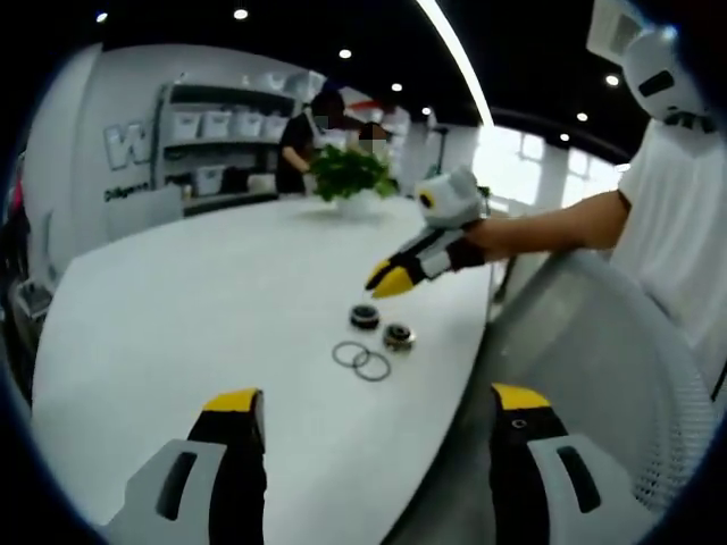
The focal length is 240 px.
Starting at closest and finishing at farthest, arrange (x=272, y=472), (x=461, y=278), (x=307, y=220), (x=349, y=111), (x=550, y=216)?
(x=272, y=472)
(x=550, y=216)
(x=461, y=278)
(x=307, y=220)
(x=349, y=111)

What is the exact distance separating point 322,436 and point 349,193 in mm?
840

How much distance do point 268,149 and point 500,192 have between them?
4289mm

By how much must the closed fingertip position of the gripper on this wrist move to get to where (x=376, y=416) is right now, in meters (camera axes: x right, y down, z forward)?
(0.002, 0.075, 0.093)

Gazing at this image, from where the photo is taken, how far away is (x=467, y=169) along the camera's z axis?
0.25m

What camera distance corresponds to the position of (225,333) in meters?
0.28

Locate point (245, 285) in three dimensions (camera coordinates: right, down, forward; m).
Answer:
(-0.230, 0.012, 0.402)

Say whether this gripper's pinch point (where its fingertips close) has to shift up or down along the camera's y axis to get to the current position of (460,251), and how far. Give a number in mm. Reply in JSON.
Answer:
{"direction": "up", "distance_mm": 93}

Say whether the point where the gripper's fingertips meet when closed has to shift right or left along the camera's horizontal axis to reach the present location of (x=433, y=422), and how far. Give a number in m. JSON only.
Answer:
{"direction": "right", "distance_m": 0.058}

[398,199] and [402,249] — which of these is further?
[398,199]

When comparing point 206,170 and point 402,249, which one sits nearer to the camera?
point 402,249

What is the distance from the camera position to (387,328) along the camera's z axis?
1.015 feet

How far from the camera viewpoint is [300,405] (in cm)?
20.8

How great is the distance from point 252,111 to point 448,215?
2932mm

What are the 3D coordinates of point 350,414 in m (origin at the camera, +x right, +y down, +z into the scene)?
(-0.020, 0.131, 0.207)

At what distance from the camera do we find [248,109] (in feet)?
6.55

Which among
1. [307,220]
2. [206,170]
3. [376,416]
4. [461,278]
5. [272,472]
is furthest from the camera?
[206,170]

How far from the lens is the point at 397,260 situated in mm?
316

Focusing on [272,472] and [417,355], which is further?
[417,355]

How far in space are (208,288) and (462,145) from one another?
5.44 metres

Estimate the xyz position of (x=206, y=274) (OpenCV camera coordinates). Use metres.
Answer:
(-0.343, -0.010, 0.419)

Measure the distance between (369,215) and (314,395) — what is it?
3.093ft

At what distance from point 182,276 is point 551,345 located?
64.2 centimetres

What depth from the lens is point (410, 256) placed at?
31.8 cm

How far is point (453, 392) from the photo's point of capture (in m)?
0.24

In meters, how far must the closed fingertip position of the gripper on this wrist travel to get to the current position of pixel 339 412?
0.12

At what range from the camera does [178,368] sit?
0.21 m
